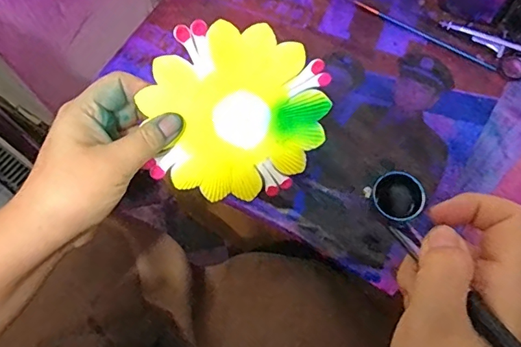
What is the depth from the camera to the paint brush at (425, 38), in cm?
49.0
